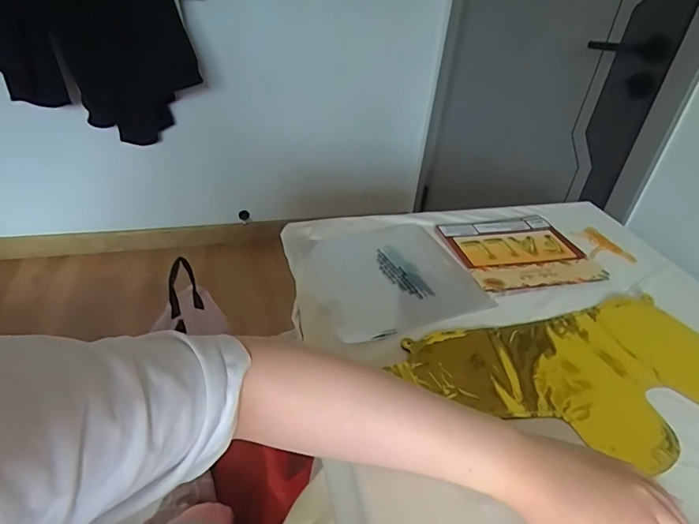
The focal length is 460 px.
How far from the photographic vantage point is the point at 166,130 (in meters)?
1.74

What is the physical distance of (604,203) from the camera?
3.474 feet

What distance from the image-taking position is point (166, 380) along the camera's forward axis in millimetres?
302

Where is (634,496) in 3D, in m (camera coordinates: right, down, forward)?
(0.199, 0.164, 0.320)

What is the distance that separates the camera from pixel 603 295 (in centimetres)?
61.3

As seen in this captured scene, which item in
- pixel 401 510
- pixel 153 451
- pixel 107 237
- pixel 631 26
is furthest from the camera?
pixel 107 237

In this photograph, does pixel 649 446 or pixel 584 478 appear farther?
pixel 649 446

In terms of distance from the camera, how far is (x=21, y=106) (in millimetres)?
1443

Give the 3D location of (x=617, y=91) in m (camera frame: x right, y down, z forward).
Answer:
(0.589, -0.374, 1.009)

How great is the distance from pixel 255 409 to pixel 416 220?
460mm

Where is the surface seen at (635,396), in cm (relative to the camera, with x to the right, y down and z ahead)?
(29.4, 13.8, 47.2)

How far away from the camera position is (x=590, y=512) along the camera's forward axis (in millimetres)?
320

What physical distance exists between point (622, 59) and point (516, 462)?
0.98m

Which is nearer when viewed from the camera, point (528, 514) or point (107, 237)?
point (528, 514)

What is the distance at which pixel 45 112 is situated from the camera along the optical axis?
4.879 ft

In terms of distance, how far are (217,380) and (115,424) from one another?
77 millimetres

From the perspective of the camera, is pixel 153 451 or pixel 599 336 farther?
pixel 599 336

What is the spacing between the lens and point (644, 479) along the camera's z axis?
35.4 centimetres

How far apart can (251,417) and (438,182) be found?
169.5cm

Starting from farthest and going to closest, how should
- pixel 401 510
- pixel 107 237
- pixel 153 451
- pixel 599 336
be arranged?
pixel 107 237 > pixel 599 336 > pixel 401 510 > pixel 153 451

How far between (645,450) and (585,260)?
32.0 centimetres

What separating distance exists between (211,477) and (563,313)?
57.6cm

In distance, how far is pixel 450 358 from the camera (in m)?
0.49
